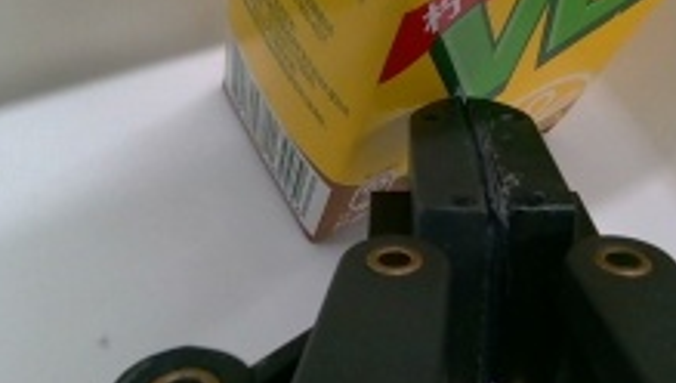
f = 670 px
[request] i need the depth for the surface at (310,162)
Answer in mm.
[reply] 106 millimeters
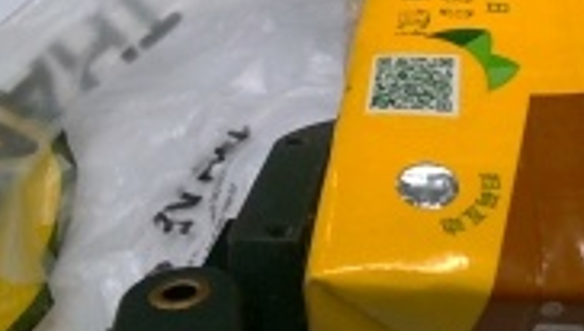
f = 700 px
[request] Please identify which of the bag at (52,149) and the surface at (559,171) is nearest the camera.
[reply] The surface at (559,171)
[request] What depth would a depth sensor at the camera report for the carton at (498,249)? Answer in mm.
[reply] 67 millimeters
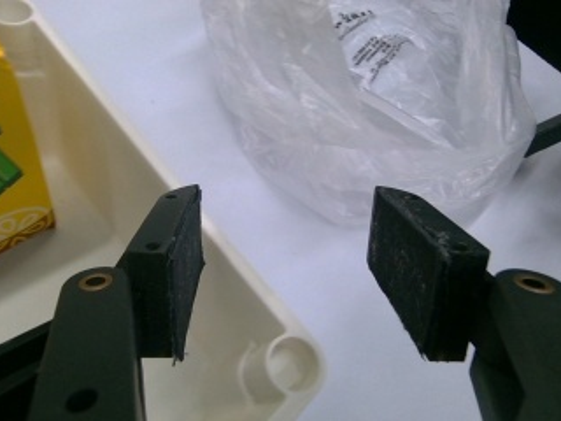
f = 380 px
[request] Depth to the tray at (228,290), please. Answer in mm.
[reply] 134 millimeters
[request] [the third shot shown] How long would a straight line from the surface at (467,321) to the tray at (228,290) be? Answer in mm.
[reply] 79 millimeters
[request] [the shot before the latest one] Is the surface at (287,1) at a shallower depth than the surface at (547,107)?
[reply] No
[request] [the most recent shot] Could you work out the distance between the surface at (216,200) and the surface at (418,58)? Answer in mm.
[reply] 267 millimeters
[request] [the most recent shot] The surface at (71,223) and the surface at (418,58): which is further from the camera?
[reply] The surface at (418,58)
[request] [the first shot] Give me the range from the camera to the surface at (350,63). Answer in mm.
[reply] 88 millimeters
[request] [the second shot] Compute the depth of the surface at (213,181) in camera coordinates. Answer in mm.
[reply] 262 millimeters
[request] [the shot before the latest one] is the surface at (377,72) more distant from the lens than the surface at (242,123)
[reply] No
